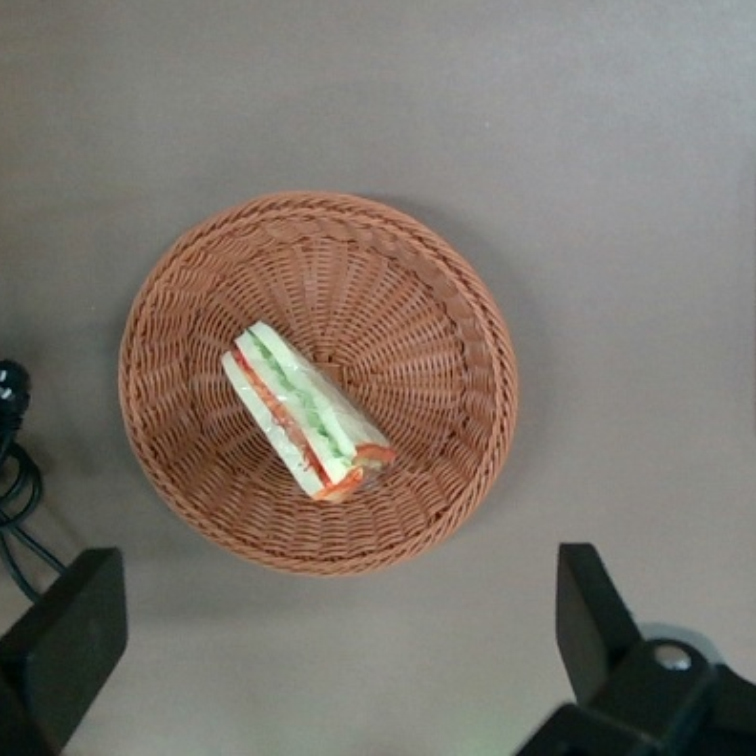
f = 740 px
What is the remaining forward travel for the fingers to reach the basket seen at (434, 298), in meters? 0.407 m
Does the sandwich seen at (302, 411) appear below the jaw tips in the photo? No
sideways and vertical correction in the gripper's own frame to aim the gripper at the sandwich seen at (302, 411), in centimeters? Left by 7.8 cm, down by 7.5 cm
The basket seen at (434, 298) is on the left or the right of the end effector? Right
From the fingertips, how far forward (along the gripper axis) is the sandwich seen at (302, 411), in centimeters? 33.5 cm
